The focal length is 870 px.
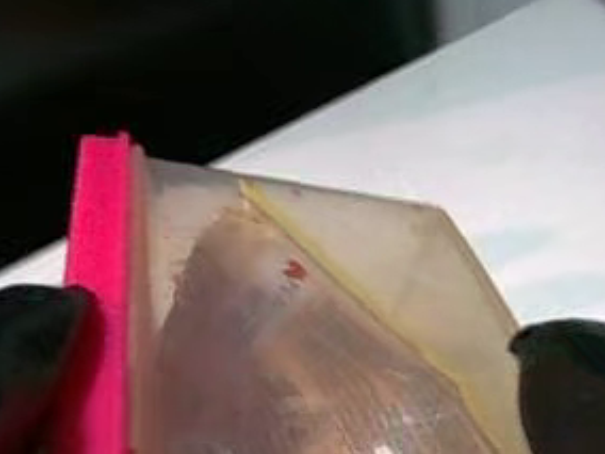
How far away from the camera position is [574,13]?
0.44 m

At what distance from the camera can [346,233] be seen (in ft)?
0.56

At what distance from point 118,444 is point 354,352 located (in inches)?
2.38

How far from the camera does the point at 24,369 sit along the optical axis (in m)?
0.08

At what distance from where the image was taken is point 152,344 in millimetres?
113

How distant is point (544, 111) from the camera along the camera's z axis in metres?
0.34

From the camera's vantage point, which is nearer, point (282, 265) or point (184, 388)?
point (184, 388)

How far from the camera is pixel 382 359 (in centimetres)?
14.3

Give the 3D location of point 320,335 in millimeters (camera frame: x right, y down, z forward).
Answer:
(3, 18, 141)

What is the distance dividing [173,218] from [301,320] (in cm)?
2.8

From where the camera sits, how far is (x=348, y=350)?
0.14m

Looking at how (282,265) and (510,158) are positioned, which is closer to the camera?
(282,265)

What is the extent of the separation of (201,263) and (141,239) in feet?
0.04

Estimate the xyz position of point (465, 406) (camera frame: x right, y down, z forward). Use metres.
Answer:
(0.026, 0.029, 0.141)

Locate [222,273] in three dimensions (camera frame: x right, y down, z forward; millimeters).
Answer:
(-13, 8, 139)

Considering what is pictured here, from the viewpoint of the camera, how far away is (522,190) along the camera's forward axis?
29.1cm

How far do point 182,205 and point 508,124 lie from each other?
0.714ft

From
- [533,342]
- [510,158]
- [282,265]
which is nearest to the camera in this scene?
[533,342]

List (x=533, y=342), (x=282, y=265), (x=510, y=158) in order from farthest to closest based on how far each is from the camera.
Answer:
(x=510, y=158), (x=282, y=265), (x=533, y=342)

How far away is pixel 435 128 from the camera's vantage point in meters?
0.35
